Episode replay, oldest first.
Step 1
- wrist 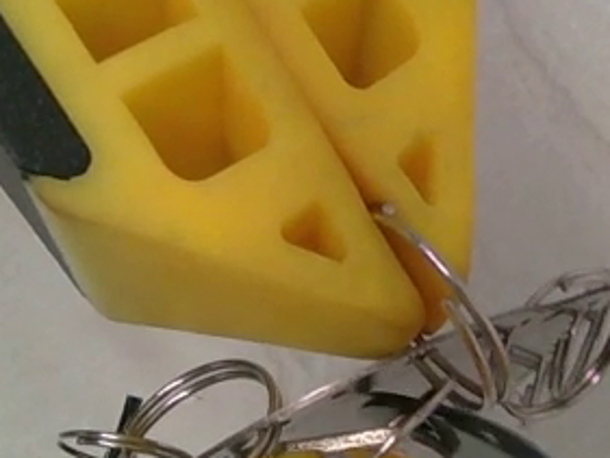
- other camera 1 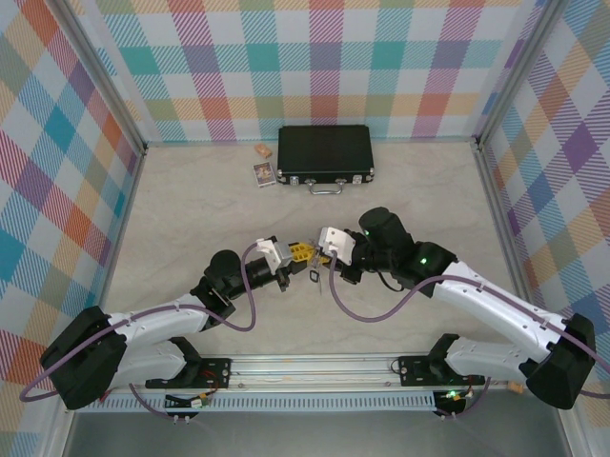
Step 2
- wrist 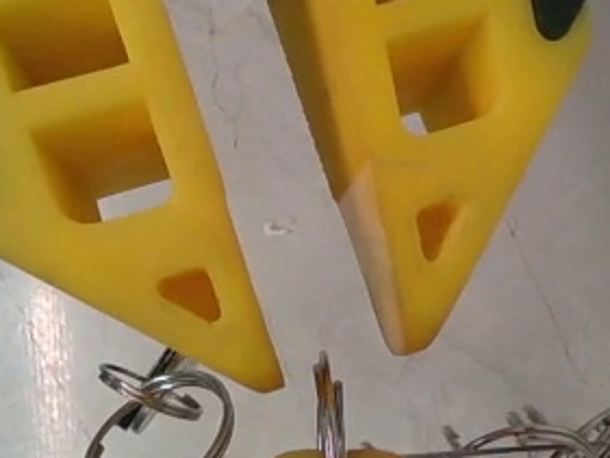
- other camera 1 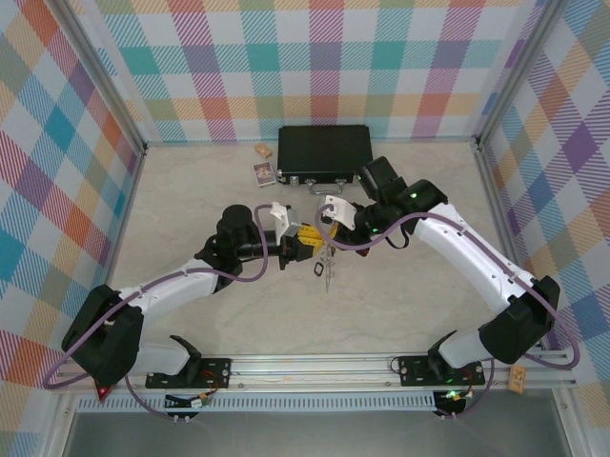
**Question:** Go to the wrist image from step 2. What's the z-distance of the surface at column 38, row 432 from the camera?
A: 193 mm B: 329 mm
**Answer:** B

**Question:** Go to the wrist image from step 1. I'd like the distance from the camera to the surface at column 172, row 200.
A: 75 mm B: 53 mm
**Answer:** A

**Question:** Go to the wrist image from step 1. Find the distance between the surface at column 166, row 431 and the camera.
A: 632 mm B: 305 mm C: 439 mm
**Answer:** B

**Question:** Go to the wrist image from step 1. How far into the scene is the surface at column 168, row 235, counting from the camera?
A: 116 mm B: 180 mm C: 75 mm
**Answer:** C

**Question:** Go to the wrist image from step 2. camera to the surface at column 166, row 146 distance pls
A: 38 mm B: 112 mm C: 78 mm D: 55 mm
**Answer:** C

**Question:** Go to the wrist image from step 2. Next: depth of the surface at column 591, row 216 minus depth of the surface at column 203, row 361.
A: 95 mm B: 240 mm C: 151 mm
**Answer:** B

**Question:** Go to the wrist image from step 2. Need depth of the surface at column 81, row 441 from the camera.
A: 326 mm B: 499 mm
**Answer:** A

